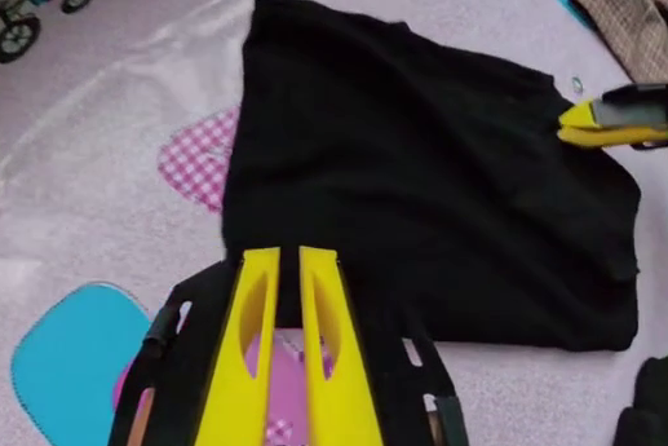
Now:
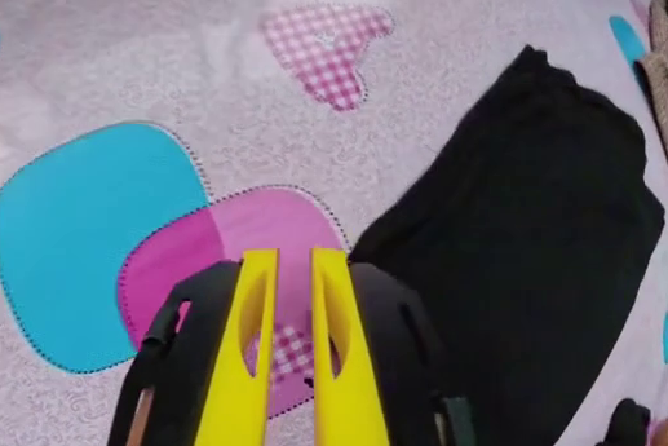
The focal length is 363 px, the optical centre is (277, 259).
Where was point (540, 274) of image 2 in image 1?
[493, 295]
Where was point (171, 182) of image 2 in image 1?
[128, 326]
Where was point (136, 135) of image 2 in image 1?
[91, 295]
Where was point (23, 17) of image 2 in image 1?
out of view
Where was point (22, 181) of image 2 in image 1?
[26, 349]
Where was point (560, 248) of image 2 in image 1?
[512, 260]
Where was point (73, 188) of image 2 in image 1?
[61, 347]
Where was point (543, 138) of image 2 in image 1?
[467, 153]
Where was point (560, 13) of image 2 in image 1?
out of view
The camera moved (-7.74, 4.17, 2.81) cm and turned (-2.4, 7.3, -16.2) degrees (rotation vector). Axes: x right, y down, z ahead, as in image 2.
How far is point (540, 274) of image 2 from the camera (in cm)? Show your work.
Same point in image 1: (493, 295)
Lens distortion: too large to triangulate
Estimated depth: about 21.9 cm
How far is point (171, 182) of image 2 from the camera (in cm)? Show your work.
Same point in image 1: (128, 326)
Lens distortion: too large to triangulate
Estimated depth: about 18.4 cm
